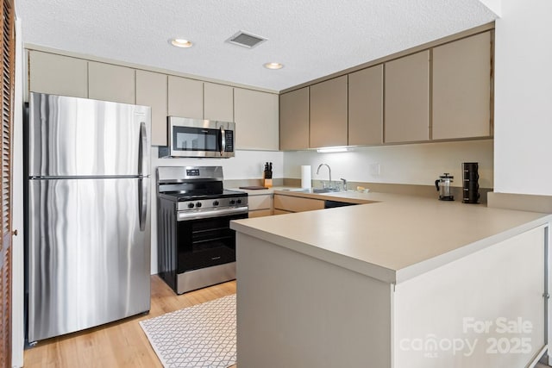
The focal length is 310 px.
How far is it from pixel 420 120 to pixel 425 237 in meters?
1.57

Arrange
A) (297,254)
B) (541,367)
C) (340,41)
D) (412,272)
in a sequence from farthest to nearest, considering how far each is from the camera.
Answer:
1. (340,41)
2. (541,367)
3. (297,254)
4. (412,272)

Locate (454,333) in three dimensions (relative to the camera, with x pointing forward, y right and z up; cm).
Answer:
(108, 62, -52)

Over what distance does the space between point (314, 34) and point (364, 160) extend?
60.1 inches

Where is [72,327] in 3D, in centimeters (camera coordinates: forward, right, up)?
(212, -139, -98)

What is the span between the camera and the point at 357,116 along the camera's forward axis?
2.91m

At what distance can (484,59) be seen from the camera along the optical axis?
2047 millimetres

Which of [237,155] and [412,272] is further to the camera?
[237,155]

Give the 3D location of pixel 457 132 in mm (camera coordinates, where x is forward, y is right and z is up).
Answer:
(2205, 1288, 367)

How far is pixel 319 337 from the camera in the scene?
104cm

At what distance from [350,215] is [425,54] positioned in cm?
155

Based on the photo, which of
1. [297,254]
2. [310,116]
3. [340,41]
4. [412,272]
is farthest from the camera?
[310,116]

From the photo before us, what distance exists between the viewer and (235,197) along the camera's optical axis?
311 centimetres

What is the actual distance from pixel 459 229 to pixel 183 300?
2284 mm

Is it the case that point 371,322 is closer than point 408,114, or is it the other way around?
point 371,322

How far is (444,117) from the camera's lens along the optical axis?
227 centimetres

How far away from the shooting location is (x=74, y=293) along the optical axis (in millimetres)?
2113

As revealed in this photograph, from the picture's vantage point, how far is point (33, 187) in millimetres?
1958

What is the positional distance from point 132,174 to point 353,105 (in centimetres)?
202

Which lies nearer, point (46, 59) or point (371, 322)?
point (371, 322)

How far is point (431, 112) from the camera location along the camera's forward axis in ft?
7.70

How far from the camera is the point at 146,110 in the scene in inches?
93.9

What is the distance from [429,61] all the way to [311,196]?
1.47m
